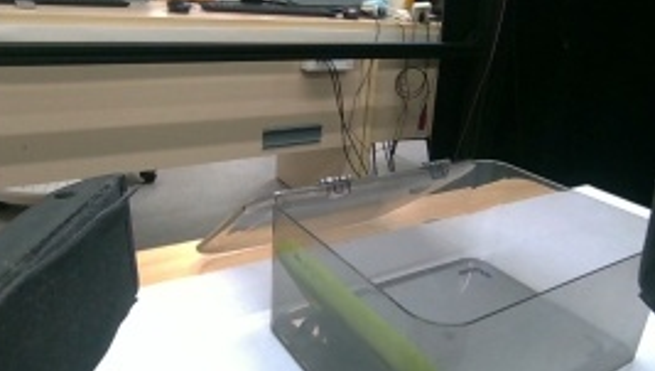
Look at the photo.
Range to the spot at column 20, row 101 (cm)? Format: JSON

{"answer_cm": 124.6}

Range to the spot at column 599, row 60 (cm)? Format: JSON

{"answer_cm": 145.1}

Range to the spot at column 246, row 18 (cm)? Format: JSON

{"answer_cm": 147.8}

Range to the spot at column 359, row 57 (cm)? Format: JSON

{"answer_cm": 132.1}

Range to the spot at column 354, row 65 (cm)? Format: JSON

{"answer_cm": 167.6}

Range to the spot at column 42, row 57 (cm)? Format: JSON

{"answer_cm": 95.8}

